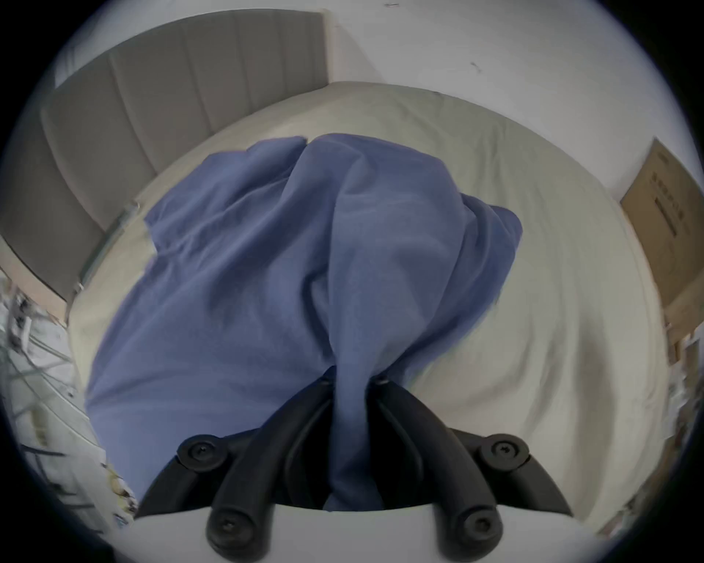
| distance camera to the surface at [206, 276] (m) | 0.125 |
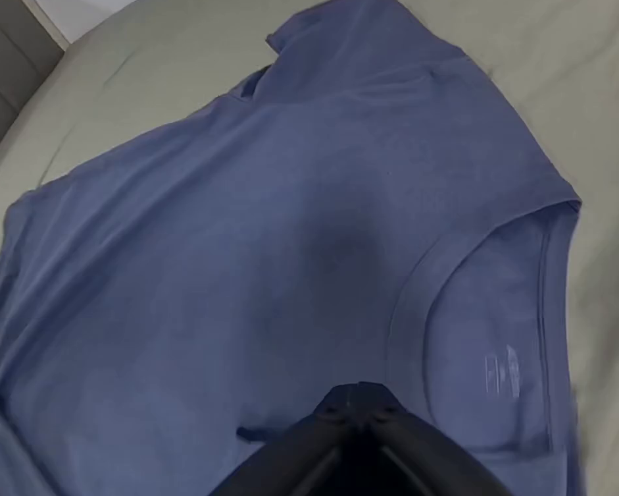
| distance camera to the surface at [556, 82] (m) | 0.225 |
